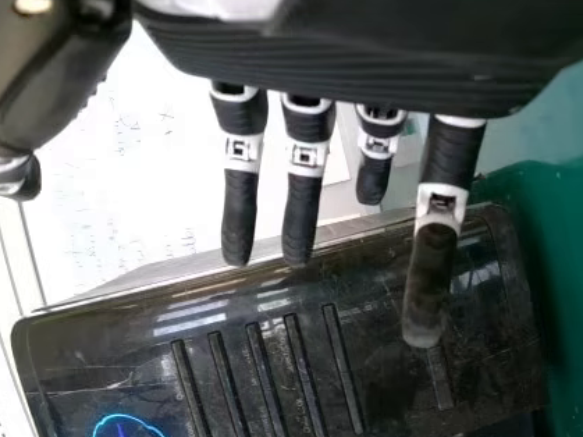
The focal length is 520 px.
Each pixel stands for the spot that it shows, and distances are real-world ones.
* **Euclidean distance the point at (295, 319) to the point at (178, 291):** 53 mm
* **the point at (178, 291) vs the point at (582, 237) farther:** the point at (178, 291)
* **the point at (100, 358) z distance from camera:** 226 mm
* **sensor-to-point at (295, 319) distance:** 225 mm
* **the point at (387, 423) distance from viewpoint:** 223 mm
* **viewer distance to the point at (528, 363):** 222 mm
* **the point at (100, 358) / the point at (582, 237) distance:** 215 mm
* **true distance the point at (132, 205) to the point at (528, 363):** 541 mm
